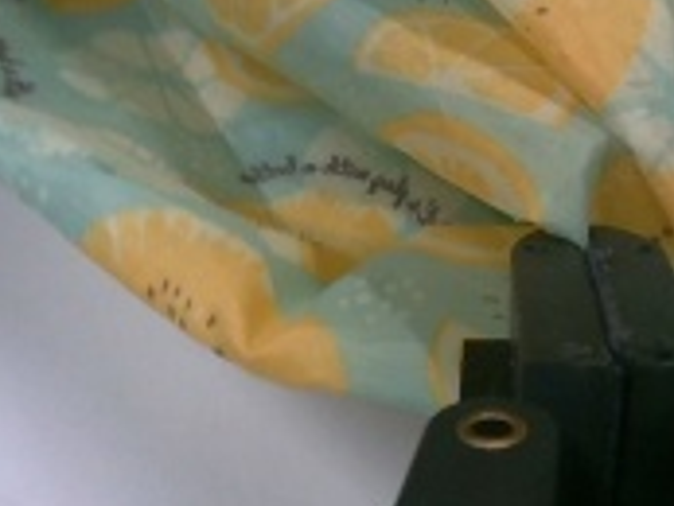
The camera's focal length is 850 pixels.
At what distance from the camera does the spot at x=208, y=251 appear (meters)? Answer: 0.113 m
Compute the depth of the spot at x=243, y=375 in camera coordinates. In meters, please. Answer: 0.172 m
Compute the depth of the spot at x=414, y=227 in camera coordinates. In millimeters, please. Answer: 142 mm
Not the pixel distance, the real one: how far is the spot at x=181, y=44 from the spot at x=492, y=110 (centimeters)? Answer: 9.9 cm
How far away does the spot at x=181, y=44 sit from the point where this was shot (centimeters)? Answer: 19.5 cm
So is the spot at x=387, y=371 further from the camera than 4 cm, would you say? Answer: yes
